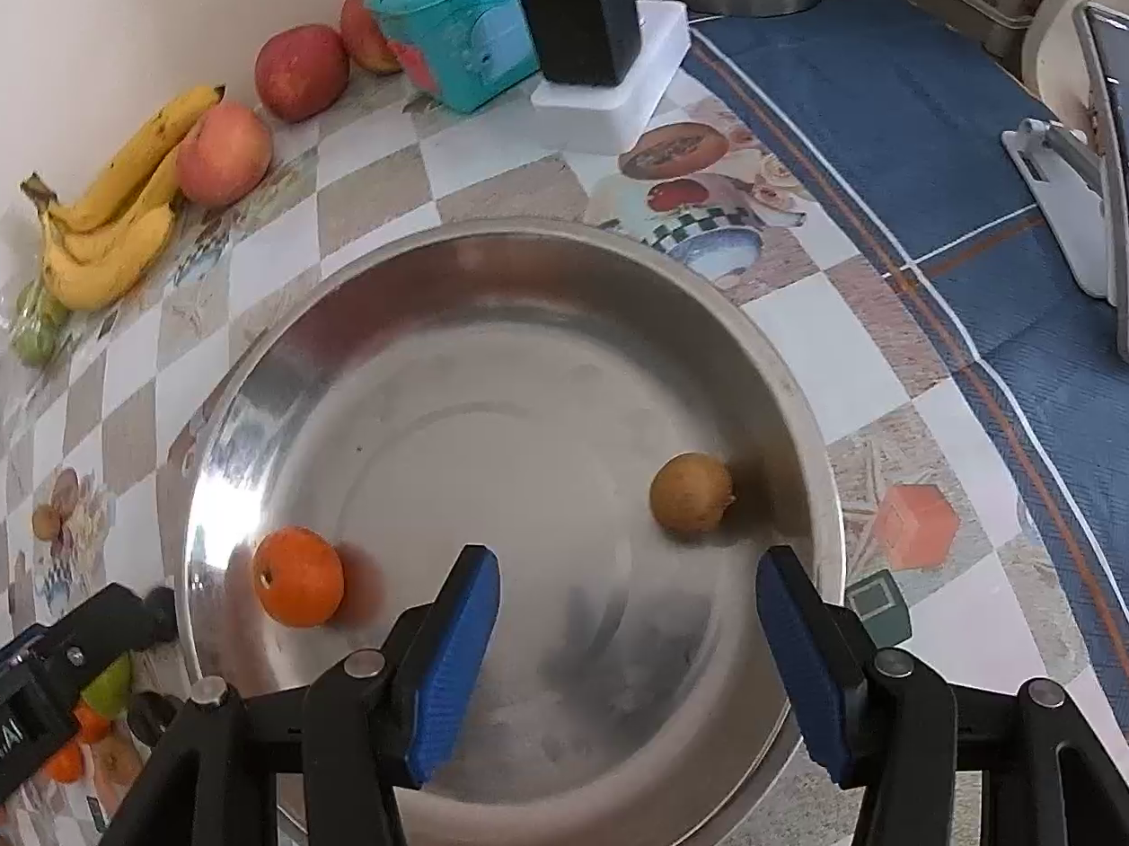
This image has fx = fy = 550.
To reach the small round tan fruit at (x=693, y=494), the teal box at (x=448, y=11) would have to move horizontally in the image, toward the right.
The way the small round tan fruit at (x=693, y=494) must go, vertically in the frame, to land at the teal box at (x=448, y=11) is up.
